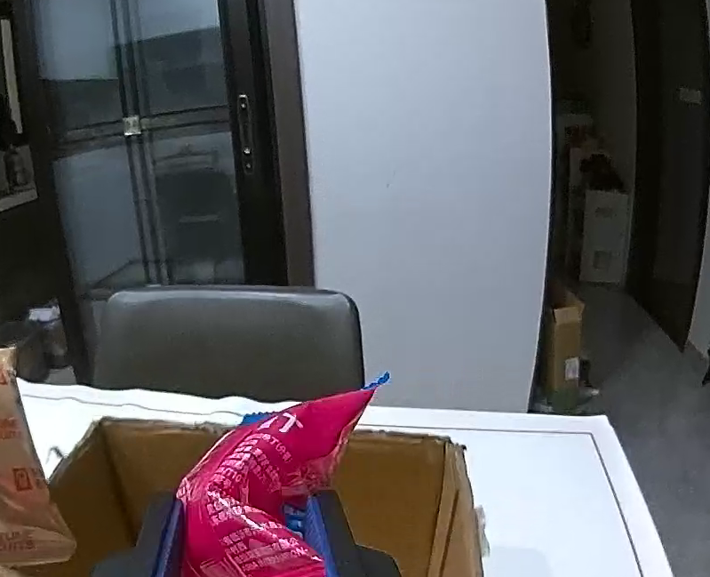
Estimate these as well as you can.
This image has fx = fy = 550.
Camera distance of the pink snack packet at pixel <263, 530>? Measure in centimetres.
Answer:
9.6
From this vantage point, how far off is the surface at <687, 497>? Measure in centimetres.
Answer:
144.6
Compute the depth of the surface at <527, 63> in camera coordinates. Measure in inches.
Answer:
46.6
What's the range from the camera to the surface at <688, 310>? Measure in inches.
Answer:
95.5
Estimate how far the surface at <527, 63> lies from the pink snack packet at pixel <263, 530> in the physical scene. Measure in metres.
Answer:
1.308
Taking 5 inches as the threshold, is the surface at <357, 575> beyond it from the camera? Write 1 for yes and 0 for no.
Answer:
0
